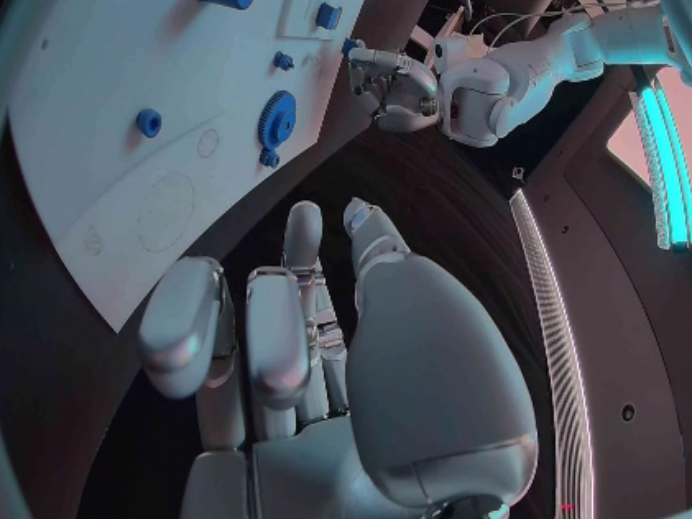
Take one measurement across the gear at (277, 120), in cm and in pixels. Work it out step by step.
Real size ≈ 7.9 cm
Endpoints: (259, 161), (290, 92)
Apparent size = √((290 − 259)² + (161 − 92)²) = 76 px
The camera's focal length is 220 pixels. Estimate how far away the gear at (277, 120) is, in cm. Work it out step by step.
Distance = focal length × real size / apparent size = 220 × 7.9 / 76 = 22.9 cm
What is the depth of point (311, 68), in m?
0.234
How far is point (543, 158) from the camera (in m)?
2.193
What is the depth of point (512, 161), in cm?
225.1
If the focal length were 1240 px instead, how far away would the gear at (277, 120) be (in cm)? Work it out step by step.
Distance = focal length × real size / apparent size = 1240 × 7.9 / 76 = 128.9 cm
